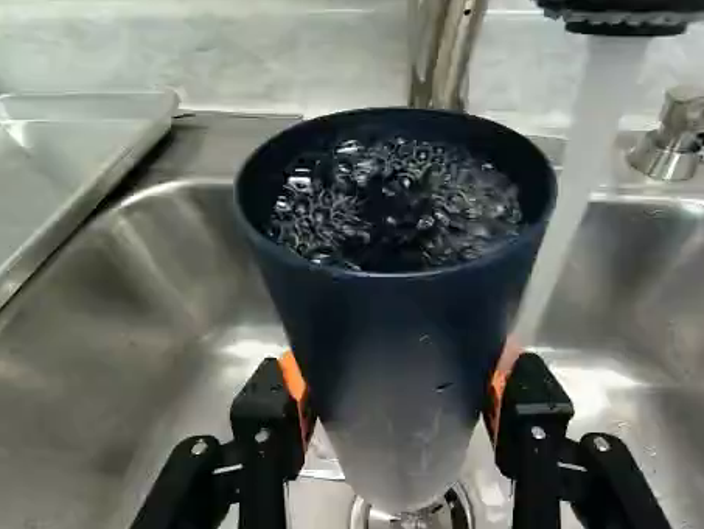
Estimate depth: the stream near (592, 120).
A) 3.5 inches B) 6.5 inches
A
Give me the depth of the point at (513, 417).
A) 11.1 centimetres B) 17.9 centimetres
A
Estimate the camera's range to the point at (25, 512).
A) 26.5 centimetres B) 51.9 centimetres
A
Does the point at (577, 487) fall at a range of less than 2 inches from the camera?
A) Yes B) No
B
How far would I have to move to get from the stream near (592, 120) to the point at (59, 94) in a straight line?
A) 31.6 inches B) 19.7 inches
B
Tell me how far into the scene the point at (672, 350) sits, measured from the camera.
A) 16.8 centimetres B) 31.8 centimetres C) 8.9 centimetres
B
